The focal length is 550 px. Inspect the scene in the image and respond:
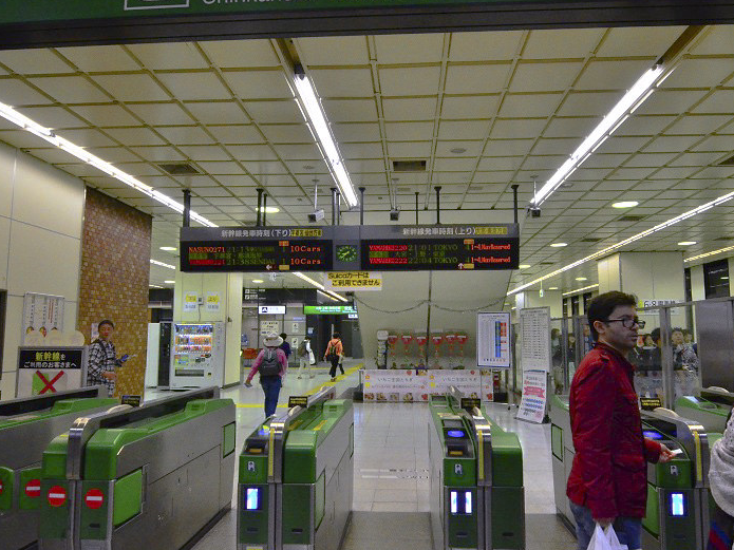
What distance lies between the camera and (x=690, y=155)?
7.13m

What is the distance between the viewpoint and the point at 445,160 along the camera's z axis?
24.2 ft

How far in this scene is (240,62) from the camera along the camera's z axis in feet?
15.7

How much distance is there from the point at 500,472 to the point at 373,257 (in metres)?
4.82

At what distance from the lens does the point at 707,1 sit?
2.00 meters

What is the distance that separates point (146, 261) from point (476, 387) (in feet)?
23.7

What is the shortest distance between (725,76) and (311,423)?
4.72 meters

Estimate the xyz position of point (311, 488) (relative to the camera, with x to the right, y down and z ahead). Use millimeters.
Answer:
(-304, 1163, 3016)

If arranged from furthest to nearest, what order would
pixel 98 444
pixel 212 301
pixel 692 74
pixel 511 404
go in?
pixel 212 301
pixel 511 404
pixel 692 74
pixel 98 444

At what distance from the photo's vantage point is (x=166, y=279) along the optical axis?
22.5 m

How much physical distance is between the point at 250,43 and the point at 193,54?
21.2 inches

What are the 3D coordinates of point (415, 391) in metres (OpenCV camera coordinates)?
(1.09, 2.59, 12.28)

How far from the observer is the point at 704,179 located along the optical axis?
325 inches

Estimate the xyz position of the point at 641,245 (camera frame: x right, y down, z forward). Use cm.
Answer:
(706, -76, 1411)

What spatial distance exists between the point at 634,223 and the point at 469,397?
8.85 m

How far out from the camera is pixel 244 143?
22.0ft

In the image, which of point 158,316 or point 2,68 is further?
point 158,316

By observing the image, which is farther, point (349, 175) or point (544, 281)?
point (544, 281)

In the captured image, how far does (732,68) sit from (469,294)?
9185 mm

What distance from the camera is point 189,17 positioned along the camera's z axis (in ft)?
7.10

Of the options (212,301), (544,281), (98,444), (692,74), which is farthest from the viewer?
(544,281)

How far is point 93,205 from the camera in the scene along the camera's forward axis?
28.8ft

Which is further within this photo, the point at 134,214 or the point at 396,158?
the point at 134,214
